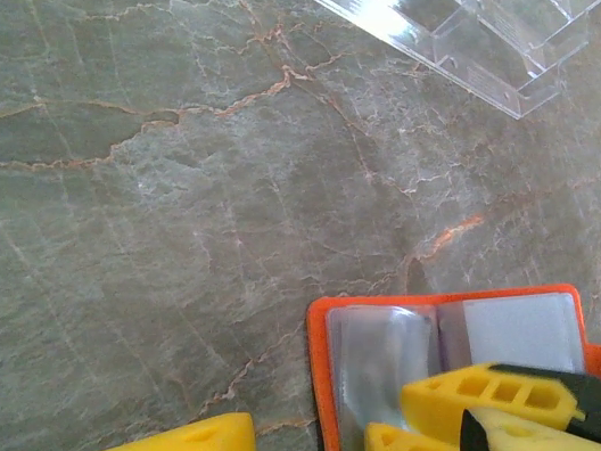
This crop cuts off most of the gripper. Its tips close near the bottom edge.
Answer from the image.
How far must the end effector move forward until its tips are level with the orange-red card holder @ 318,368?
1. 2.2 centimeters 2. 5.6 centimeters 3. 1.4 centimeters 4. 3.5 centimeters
2
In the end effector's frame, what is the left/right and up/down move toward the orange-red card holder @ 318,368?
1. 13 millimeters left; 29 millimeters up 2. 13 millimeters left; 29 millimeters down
2
